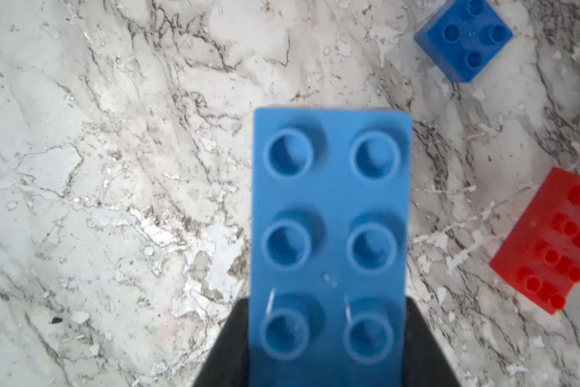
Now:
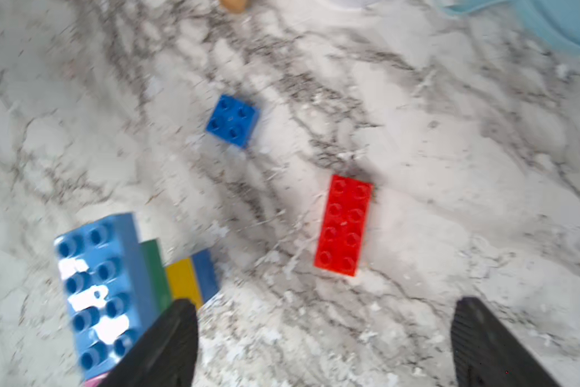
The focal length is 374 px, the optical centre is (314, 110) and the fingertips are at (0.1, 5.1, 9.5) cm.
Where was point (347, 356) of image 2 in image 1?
[484, 382]
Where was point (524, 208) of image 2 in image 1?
out of view
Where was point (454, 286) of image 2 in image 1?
out of view
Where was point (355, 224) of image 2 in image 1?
out of view
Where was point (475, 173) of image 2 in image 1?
out of view
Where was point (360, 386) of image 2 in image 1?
out of view
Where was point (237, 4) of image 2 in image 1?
out of view
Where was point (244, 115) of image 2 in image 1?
[498, 38]
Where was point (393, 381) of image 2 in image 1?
out of view
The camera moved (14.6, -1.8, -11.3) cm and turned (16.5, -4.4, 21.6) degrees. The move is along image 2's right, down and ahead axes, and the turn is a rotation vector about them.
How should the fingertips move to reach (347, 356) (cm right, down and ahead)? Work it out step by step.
In image 1: (484, 382)
Lens distortion: small
Without the rotation = (484, 382) rotated by (-16.5, 4.4, -21.6) degrees = (723, 486)
Disparity in x = 723 − 347 = 376 px
Pixels from centre = 723 − 314 = 409 px
Depth = (focal length × move right − pixels from centre × move ahead) ÷ disparity = (374 × 14.6 − 409 × (-11.3)) ÷ 376 = (5460.4 − (-4621.7)) ÷ 376 = 10082.1 ÷ 376 = 26.8 cm
Right of the camera ≈ 2.4 cm
Down from the camera ≈ 16.5 cm
Offset = (right, down, depth) − fingertips = (2.4, 16.5, 26.8) − (0.1, 5.1, 9.5) = (2.3, 11.4, 17.3) cm
Between the fingers? no
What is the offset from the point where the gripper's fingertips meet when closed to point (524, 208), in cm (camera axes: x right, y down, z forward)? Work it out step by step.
In image 1: out of view, so can't triangulate
Estimated depth ≈ 29.0 cm
Right of the camera ≈ 16.3 cm
Down from the camera ≈ 7.1 cm
Offset = (right, down, depth) − fingertips = (16.3, 7.1, 29.0) − (0.1, 5.1, 9.5) = (16.2, 2.0, 19.5) cm
Between the fingers? no
